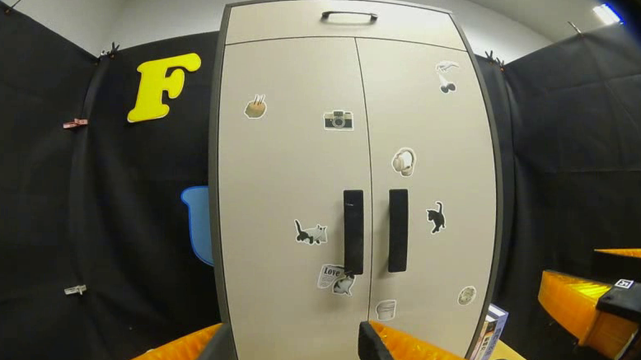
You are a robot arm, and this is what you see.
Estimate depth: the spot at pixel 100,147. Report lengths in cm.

Estimated at 74.5 cm.

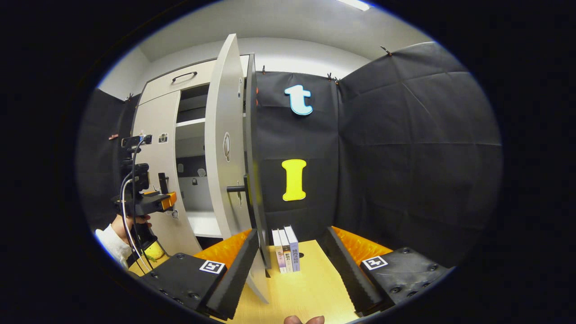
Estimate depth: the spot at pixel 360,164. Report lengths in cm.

Estimated at 53.8 cm.

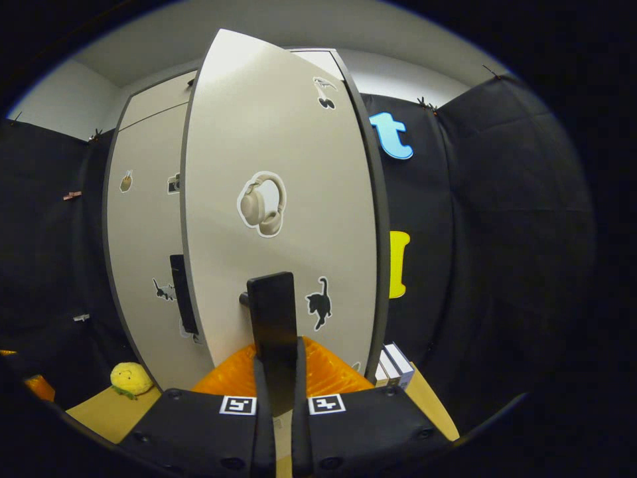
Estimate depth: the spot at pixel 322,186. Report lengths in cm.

Estimated at 15.4 cm.

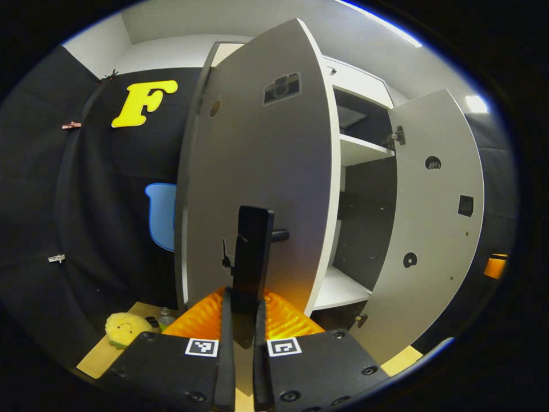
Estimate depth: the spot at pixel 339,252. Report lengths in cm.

Estimated at 68.7 cm.

